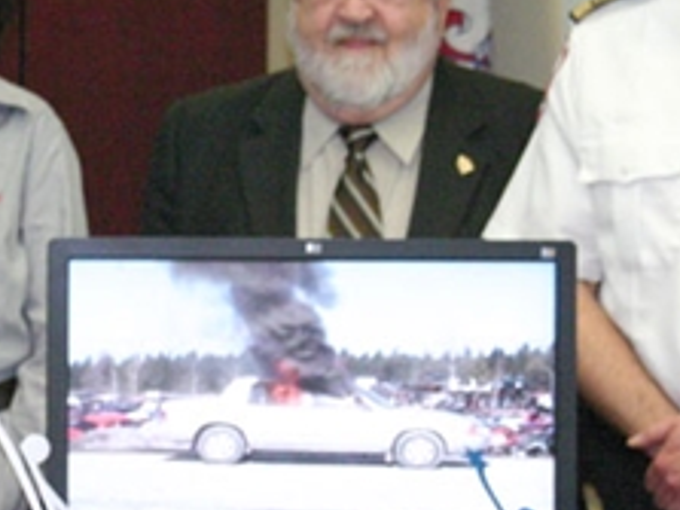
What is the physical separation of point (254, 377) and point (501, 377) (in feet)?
0.78

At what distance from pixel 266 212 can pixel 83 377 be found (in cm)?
76

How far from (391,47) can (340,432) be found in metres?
0.83

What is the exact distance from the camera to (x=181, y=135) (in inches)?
116

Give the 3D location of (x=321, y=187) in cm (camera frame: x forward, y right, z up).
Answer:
(287, -2, 9)

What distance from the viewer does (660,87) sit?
264 centimetres

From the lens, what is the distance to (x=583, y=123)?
267 cm

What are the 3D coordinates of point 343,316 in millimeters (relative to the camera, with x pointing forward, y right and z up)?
(2114, 3, -58)

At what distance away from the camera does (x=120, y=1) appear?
13.6 feet

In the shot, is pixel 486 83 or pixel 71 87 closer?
pixel 486 83

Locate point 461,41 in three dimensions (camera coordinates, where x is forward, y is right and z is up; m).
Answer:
(4.25, 0.23, 0.41)

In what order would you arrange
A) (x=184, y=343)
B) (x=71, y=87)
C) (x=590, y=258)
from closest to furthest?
(x=184, y=343) → (x=590, y=258) → (x=71, y=87)

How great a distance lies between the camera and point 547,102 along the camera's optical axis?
275 cm

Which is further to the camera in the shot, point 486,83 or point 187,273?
point 486,83

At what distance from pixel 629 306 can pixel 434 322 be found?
22.5 inches

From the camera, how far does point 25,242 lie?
9.29ft

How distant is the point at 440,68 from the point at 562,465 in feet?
3.00

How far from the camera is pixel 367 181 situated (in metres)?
2.85

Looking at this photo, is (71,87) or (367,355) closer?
(367,355)

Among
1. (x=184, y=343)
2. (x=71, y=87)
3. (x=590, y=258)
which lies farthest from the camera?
(x=71, y=87)

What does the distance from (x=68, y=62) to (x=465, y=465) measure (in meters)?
2.17

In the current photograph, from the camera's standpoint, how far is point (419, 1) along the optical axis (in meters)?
2.82

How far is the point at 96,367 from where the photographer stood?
2.10 m
